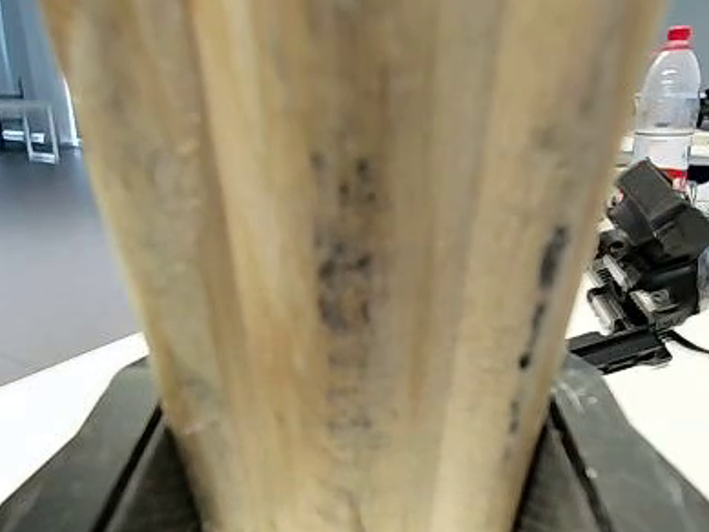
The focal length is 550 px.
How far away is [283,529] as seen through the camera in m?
0.065

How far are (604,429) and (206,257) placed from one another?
1.91 inches

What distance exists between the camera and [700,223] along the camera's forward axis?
25.9cm

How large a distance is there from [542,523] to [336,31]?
58mm

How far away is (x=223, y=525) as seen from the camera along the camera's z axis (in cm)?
6.9

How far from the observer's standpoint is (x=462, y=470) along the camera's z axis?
61 millimetres

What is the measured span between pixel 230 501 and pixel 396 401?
27 millimetres

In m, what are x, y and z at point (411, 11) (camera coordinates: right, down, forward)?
(0.004, -0.017, 0.040)

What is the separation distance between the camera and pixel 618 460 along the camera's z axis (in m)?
0.058

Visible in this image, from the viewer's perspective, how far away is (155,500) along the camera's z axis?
0.202 ft

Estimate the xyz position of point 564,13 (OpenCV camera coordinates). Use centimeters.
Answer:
(1.5, -1.8, 4.1)

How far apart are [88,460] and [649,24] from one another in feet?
0.222

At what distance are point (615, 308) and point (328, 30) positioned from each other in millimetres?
281

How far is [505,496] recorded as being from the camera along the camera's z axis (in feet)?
0.215

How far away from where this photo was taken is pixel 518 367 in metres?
0.056

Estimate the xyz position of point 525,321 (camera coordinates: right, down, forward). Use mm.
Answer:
(17, 6, 54)

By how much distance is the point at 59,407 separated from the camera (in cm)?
41.1

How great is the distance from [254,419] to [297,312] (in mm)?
15

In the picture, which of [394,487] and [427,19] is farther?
[394,487]
